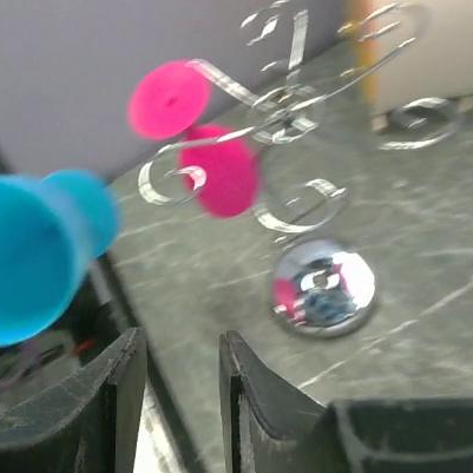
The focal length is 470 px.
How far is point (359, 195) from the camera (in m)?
0.683
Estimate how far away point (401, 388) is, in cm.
54.5
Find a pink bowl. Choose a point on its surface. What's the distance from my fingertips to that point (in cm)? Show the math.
Where the fingertips would meet: at (191, 332), depth ~ 14.9 cm
Pink bowl: at (170, 99), depth ~ 40.1 cm
Forward = object depth - fingertip depth = 40.1 - 14.9 = 25.2 cm
Right of the fingertips ~ -2.4 cm
Down from the fingertips ~ -17.3 cm
Total distance = sqrt(forward**2 + right**2 + down**2) = sqrt(25.2**2 + (-2.4)**2 + (-17.3)**2) = 30.7 cm
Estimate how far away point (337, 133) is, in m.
0.749
